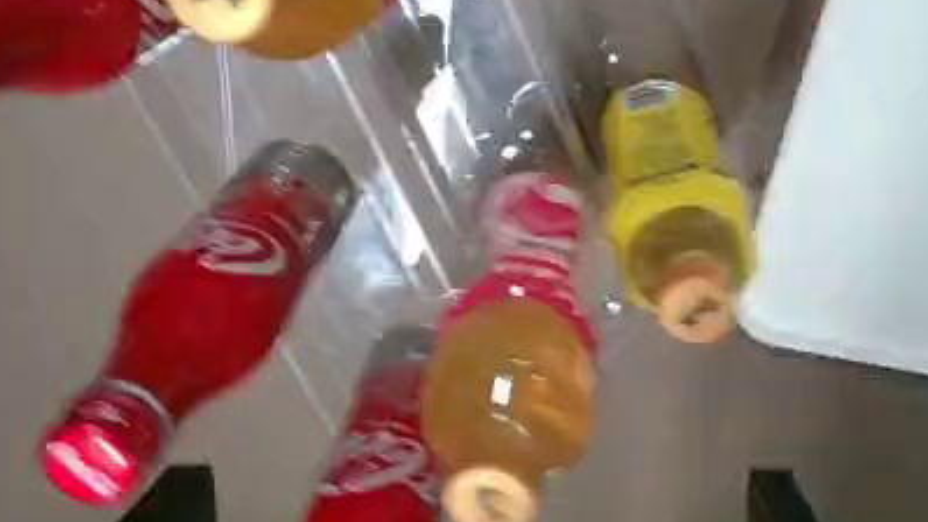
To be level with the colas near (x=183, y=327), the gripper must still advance 12.5 centimeters.
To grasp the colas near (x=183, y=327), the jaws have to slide left.
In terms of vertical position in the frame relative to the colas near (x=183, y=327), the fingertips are further down.
